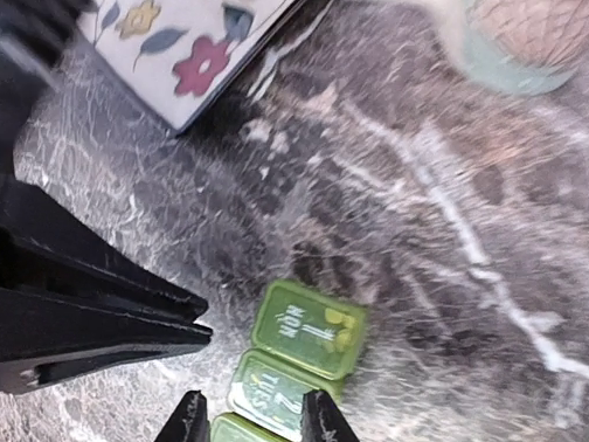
quick q: the mug at column 522, row 11 farther from cam than the flowered white box at column 198, row 11? (Y/N)
Answer:
N
Of the organizer at column 309, row 327 and pixel column 344, row 255, which has the smaller depth?
Answer:
the organizer at column 309, row 327
Between the flowered white box at column 198, row 11 and the organizer at column 309, row 327, how far is it? No need to be exact.
Answer:
187 mm
How far from the camera would you say pixel column 283, row 99 is? No need to be exact.
Answer:
191 mm
At what distance from the camera does pixel column 277, row 375 appear? No need to be exact.
Answer:
143 mm
What depth would a depth sensor at the camera report for pixel column 235, row 306? No need to be exact.
Answer:
181 mm
depth from camera for pixel column 158, row 156
No need to be exact.
Answer:
211 mm
Compute the depth of pixel column 402, row 22 in camera coordinates. No need to be exact.
Answer:
176 mm
